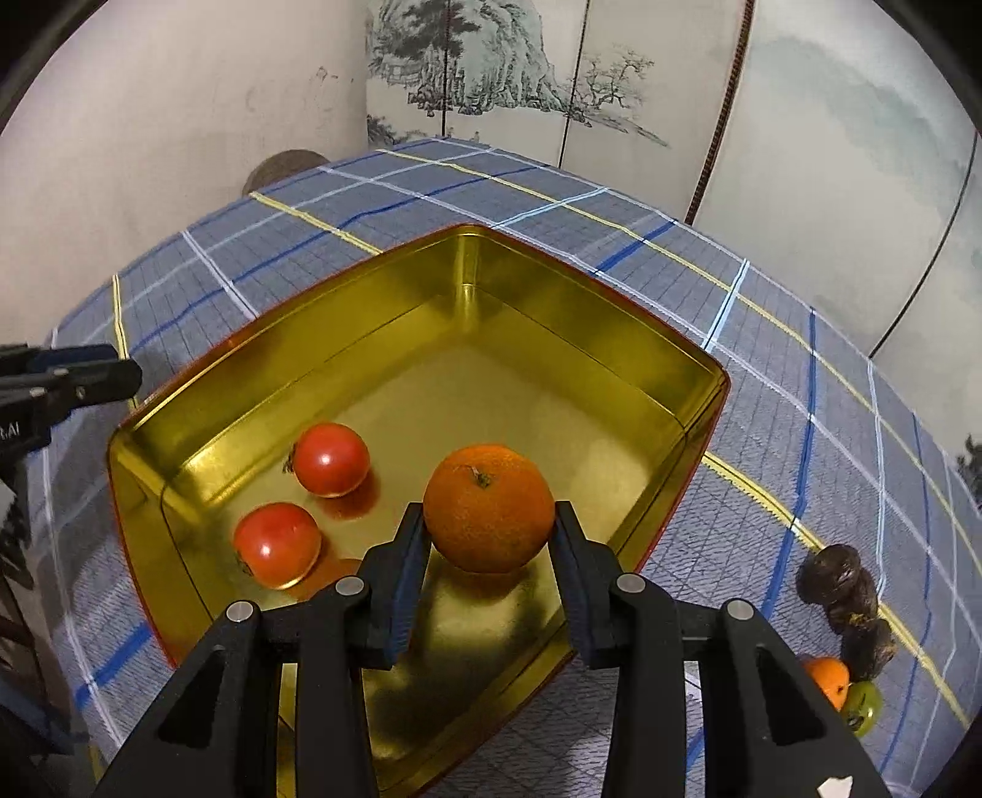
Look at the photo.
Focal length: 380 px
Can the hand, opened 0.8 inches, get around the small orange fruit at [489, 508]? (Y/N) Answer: N
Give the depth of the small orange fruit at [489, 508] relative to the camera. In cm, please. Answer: 9.9
